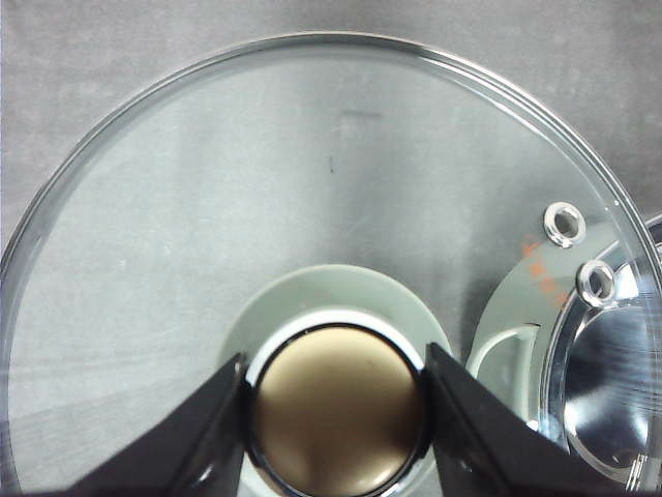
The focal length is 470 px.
Judge whether the point at (547, 127) lies more than 400 mm away from the camera.
(A) No
(B) Yes
(A) No
Hey, which is nearer the camera, the point at (332, 291) or the point at (513, 421)?
(A) the point at (513, 421)
(B) the point at (332, 291)
(A) the point at (513, 421)
Tell me the distance from the viewpoint to the point at (254, 401).
(A) 53 mm
(B) 106 mm
(C) 75 mm
(B) 106 mm
What's the range from the camera to the point at (369, 132)?
(A) 420 mm
(B) 197 mm
(A) 420 mm
How far away does the point at (89, 31) sit from the point where this was shot?
(A) 748 mm
(B) 416 mm
(C) 232 mm
(B) 416 mm
Length of the straight line joining the point at (369, 132) and the point at (547, 127)?
(A) 875 mm
(B) 390 mm
(C) 261 mm
(D) 584 mm
(C) 261 mm
